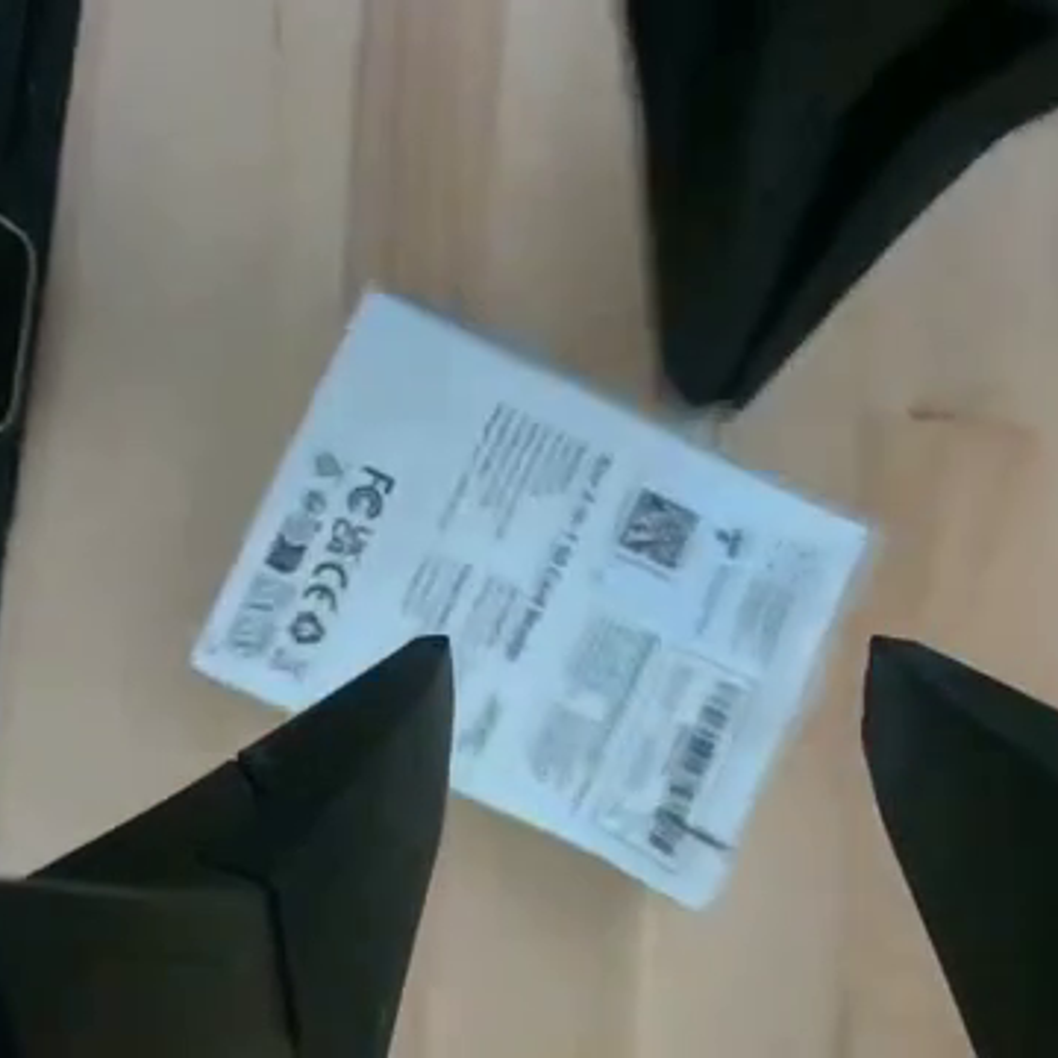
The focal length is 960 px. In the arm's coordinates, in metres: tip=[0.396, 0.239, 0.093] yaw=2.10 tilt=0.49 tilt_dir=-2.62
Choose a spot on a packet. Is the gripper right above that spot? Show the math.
Packet: at (530, 598)
Where the gripper would land: (639, 680)
Error right in the image ≈ -0.021 m
Error up in the image ≈ 0.016 m
Image right, in the arm's axes = (cos(yaw), sin(yaw)) = (cos(2.10), sin(2.10)) = (-0.505, 0.863)
Image up, in the arm's axes = (-sin(yaw), cos(yaw)) = (-0.863, -0.505)
Move = error right · image right + error up · image up = -0.021 · (-0.505, 0.863) + 0.016 · (-0.863, -0.505) = (-0.003, -0.026) m
Goal = tip + move = (0.396, 0.239) + (-0.003, -0.026) = (0.393, 0.213) m
Length of the move = √((-0.003)² + (-0.026)²) = 0.026 m
Lined up (within 0.02 m)? 0.026 ≥ 0.02, so no
